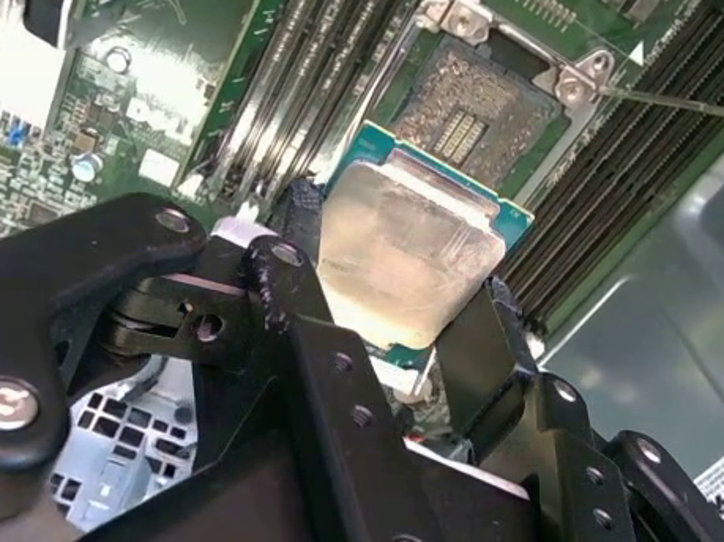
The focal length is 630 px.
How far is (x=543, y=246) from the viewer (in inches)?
10.20

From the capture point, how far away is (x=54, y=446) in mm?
60

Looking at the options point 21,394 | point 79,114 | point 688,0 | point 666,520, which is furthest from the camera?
point 79,114

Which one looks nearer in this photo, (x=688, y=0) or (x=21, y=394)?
(x=21, y=394)

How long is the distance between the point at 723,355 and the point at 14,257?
20.5 cm

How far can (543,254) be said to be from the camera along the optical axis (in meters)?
0.261

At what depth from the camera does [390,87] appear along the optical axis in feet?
0.744

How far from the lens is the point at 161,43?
0.724 ft

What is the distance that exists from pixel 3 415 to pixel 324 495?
0.033 metres

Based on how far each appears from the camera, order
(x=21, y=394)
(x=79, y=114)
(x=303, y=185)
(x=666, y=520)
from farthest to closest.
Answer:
(x=79, y=114)
(x=303, y=185)
(x=666, y=520)
(x=21, y=394)

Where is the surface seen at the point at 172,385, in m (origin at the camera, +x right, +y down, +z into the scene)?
(-0.099, 0.060, 0.323)

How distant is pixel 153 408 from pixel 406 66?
0.217 m

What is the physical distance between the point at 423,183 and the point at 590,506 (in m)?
0.075

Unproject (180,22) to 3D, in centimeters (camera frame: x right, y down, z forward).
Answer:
(-6.2, -8.5, 21.7)

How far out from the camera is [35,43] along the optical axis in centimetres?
21.0

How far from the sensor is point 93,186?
250 millimetres

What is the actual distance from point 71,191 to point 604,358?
225mm

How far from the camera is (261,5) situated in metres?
0.187

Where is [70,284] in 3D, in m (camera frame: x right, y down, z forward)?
(-0.037, 0.002, 0.079)

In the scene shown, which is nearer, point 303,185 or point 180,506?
point 180,506

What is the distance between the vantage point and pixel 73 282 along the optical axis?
8.0cm

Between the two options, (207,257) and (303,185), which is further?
(303,185)
